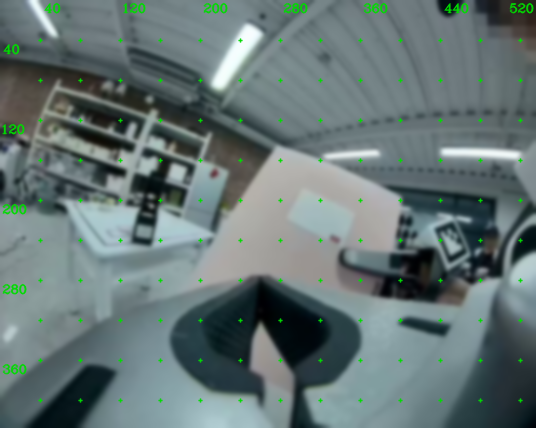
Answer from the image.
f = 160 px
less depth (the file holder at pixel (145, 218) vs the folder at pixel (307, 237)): the folder
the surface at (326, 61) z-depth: 1.30 metres
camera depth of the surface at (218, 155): 3.18 metres
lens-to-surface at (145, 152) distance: 2.31 metres
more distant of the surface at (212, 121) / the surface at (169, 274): the surface at (212, 121)
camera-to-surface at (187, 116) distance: 2.62 metres
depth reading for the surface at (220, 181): 2.71 metres
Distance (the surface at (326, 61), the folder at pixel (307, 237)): 2.20 metres
